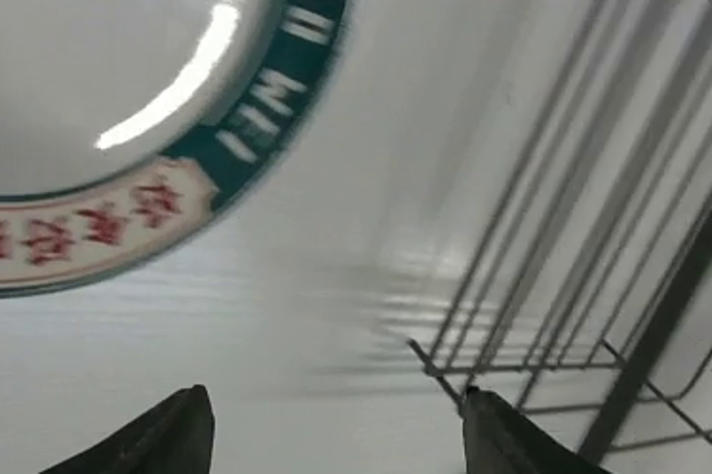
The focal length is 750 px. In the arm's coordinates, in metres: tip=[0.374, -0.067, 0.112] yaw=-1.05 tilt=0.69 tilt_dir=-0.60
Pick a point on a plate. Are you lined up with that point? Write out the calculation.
Plate: at (31, 61)
Going straight down, the gripper lands at: (143, 229)
Error right in the image ≈ -0.017 m
Error up in the image ≈ 0.048 m
Image right, in the arm's axes = (cos(yaw), sin(yaw)) = (cos(-1.05), sin(-1.05)) = (0.498, -0.867)
Image up, in the arm's axes = (-sin(yaw), cos(yaw)) = (0.867, 0.498)
Move = error right * image right + error up * image up = -0.017 * (0.498, -0.867) + 0.048 * (0.867, 0.498) = (0.033, 0.039) m
Goal = tip + move = (0.374, -0.067) + (0.033, 0.039) = (0.407, -0.028) m
Distance to move = sqrt(0.033^2 + 0.039^2) = 0.051 m
Lined up (within 0.02 m)? 0.051 >= 0.02, so no
